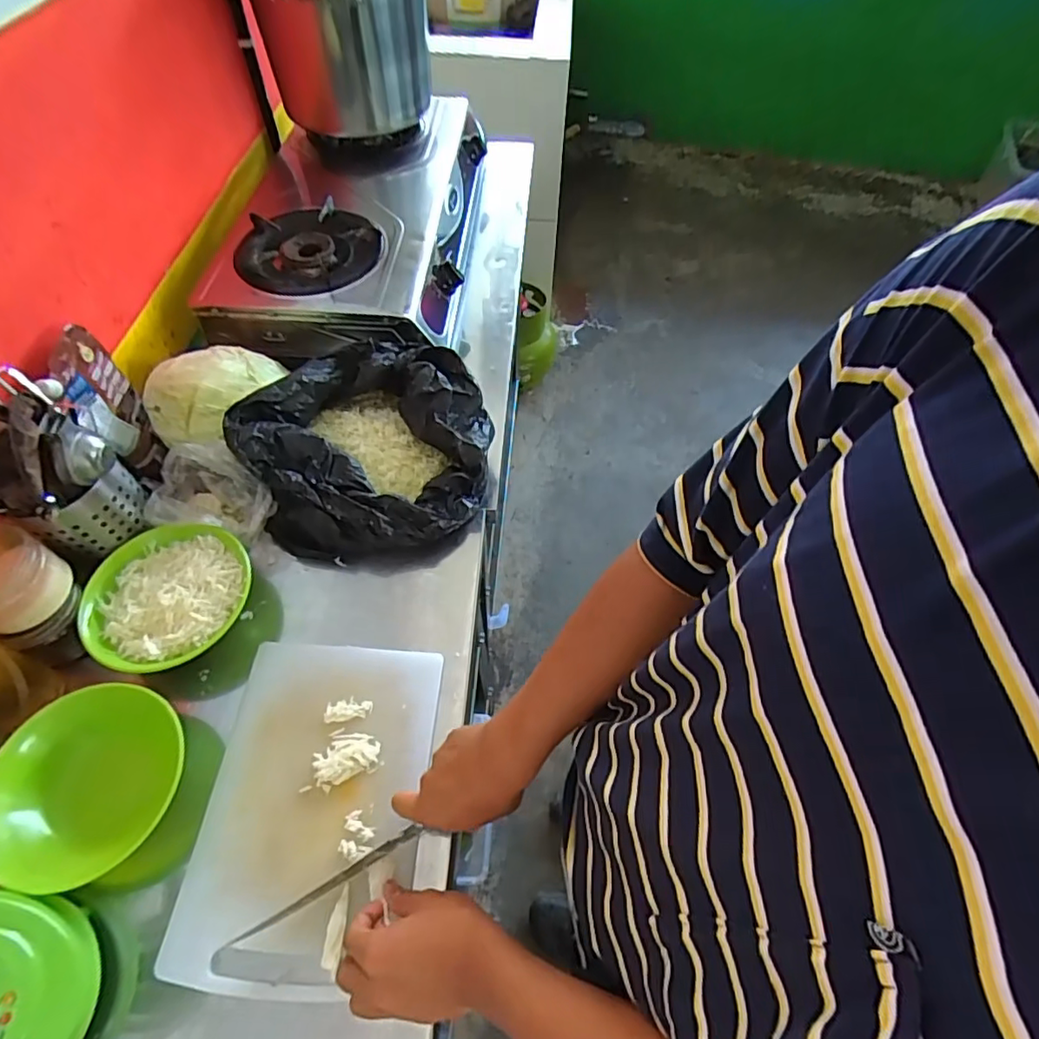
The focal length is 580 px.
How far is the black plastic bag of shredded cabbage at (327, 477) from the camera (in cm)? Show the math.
Opposite edges: (223, 439), (493, 439)
Physical span ≈ 34.6 cm
Span in the image = 493 − 223 = 270 px
Distance from the camera = focal length × physical span ÷ span in the image = 580 × 34.6 ÷ 270 = 74.3 cm
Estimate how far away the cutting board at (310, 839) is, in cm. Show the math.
Opposite edges: (362, 647), (247, 998)
Physical span ≈ 36.4 cm
Span in the image = √((362 − 247)² + (998 − 647)²) = 369 px
Distance from the camera = focal length × physical span ÷ span in the image = 580 × 36.4 ÷ 369 = 57.2 cm
